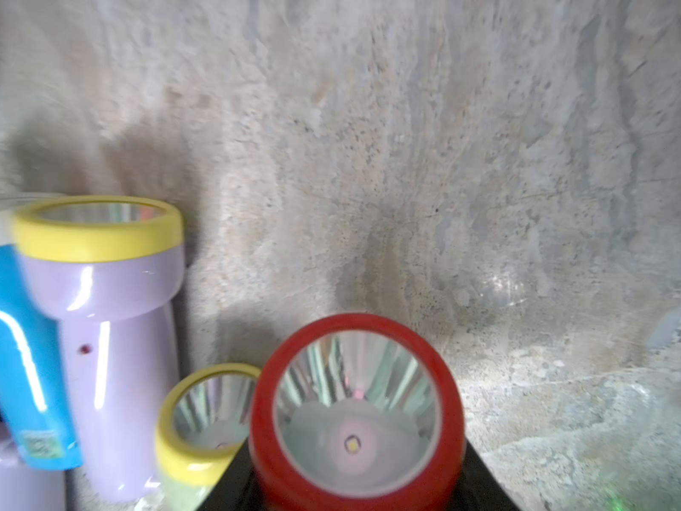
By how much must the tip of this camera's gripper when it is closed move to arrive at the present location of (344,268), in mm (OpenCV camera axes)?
(-2, -45, 25)

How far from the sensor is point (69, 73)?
0.121 meters

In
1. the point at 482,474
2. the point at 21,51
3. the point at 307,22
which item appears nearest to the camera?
the point at 482,474

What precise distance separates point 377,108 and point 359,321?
0.073m

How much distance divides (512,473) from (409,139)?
14.5 centimetres

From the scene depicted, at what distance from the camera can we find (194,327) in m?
0.139

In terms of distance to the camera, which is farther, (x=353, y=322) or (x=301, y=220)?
(x=301, y=220)

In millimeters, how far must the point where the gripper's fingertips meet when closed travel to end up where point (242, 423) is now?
51

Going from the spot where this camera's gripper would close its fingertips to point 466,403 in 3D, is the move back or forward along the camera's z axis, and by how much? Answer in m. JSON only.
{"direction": "forward", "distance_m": 0.030}

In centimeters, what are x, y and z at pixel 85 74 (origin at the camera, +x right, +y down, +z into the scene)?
(-10.4, -6.9, 12.0)

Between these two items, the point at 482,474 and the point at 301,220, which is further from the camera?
the point at 301,220

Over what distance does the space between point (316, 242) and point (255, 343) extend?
0.180 ft

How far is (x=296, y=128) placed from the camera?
0.111 meters

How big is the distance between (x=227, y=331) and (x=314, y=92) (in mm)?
104

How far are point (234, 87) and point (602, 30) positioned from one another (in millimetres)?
127

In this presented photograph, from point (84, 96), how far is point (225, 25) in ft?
0.222

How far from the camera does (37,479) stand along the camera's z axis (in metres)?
0.157

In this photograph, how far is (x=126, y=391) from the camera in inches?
4.81

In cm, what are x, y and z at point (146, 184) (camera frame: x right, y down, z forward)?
(-8.3, -2.9, 12.6)

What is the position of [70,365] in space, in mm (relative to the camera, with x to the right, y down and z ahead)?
(-107, 40, 118)

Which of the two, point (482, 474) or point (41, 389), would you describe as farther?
point (41, 389)

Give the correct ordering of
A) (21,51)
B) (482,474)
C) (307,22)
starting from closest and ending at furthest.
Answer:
(482,474), (307,22), (21,51)

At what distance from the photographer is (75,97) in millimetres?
123

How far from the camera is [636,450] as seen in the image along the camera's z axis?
11.8cm

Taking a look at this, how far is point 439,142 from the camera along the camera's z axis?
104 millimetres

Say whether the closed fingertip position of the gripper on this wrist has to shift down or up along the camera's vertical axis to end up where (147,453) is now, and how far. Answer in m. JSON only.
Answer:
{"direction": "down", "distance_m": 0.031}

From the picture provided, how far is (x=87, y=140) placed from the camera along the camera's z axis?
12.6cm
